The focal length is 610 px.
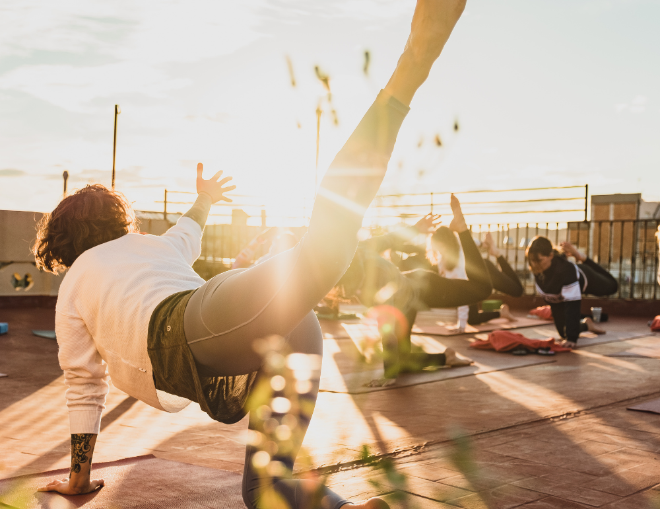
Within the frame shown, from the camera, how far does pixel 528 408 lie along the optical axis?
4855 millimetres

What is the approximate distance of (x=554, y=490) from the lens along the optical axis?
117 inches

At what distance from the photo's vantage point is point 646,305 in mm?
13922

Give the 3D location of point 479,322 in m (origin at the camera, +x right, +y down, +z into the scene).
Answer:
(2.83, 1.29, 11.52)

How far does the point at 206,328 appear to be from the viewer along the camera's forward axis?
177 cm

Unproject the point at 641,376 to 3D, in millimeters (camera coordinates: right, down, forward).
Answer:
(3184, 1246, 6234)

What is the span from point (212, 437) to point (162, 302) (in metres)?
2.43

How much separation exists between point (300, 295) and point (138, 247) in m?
0.84

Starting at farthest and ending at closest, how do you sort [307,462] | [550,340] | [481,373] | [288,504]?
1. [550,340]
2. [481,373]
3. [307,462]
4. [288,504]

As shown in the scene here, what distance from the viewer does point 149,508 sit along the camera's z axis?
262 centimetres

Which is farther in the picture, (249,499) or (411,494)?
(411,494)

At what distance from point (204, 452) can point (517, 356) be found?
17.4ft

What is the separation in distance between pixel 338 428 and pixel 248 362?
2675mm

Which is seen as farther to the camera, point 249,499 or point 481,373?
point 481,373

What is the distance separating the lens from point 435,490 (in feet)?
9.75

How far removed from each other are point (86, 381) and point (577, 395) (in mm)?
4368

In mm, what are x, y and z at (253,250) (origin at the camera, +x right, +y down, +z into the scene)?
(-1031, -49, 8172)

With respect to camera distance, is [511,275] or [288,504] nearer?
[288,504]

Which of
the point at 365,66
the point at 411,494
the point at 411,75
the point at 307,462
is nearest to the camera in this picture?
the point at 411,75

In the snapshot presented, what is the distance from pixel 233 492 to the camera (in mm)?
2879

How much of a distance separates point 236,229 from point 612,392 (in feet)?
42.6

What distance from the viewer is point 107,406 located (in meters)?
5.12

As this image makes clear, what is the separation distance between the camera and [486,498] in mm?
2844
